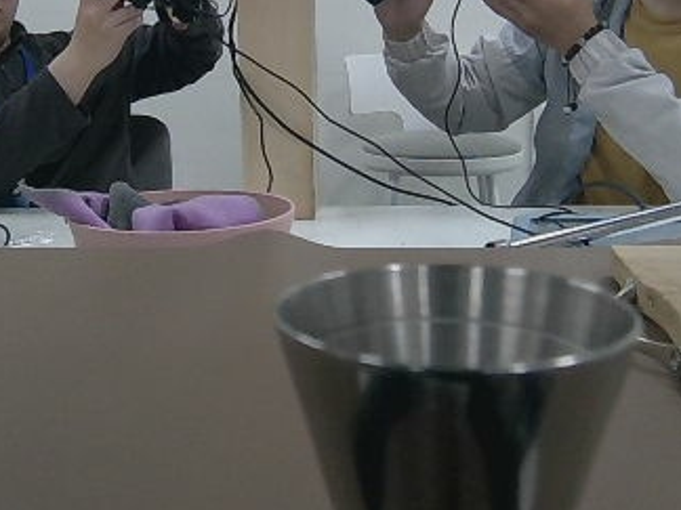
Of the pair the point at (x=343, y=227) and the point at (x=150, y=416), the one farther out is the point at (x=343, y=227).
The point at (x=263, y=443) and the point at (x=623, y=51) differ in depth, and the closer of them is the point at (x=263, y=443).
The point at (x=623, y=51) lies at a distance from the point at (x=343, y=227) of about 39.7 cm.
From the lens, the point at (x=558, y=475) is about 12.1 cm away.
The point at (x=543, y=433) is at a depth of 11.5 cm.
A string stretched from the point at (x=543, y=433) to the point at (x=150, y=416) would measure 29.5 cm.
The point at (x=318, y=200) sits 129.6 cm from the camera.
